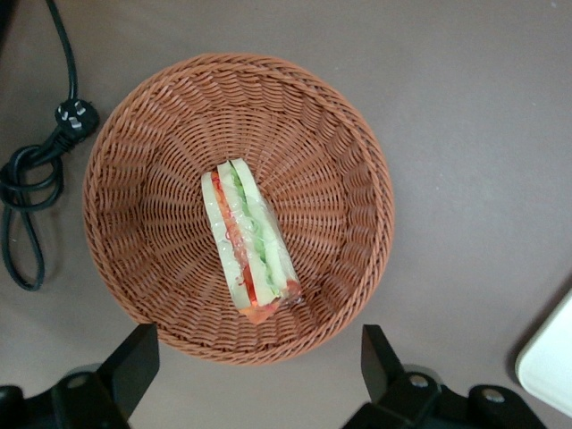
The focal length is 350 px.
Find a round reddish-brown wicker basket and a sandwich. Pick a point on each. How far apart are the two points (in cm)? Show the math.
Round reddish-brown wicker basket: at (358, 151), depth: about 30.3 cm
Sandwich: at (249, 246), depth: about 27.6 cm
Difference across the image: about 12.3 cm
Depth difference = 30.3 - 27.6 = 2.7 cm
Total distance = sqrt(difference across the image^2 + depth difference^2) = sqrt(12.3^2 + 2.7^2) = 12.6 cm
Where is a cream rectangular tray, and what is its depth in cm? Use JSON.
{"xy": [549, 362], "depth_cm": 37.6}
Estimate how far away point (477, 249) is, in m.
0.365
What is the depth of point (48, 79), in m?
0.361
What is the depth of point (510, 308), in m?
0.374
